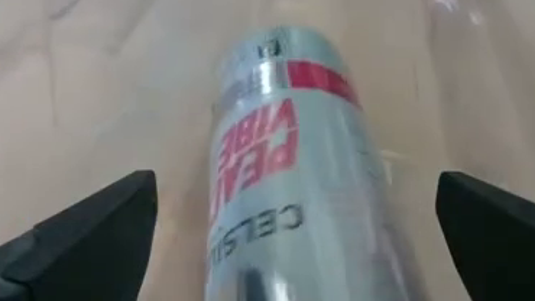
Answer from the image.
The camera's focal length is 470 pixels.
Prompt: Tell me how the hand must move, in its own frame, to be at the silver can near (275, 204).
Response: The fingertips need to go 6 millimetres to the left, 5 millimetres down and 2 millimetres forward.

